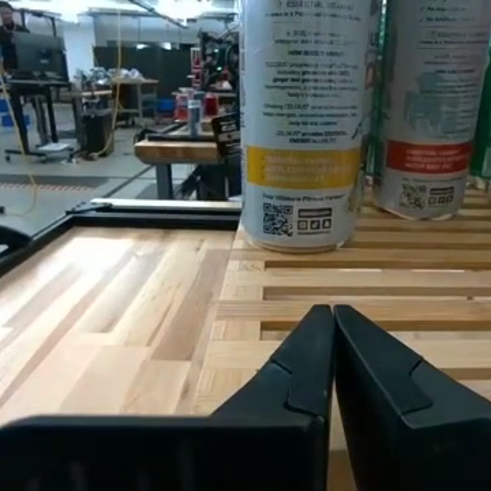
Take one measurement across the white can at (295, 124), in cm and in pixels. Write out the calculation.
Real size ~ 5.3 cm
Edge pixels: (241, 122), (360, 127)
Apparent size = sqrt((360 - 241)**2 + (127 - 122)**2) = 119 px
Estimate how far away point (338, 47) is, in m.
0.178
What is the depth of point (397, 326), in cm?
15.7
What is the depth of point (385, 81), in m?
0.246
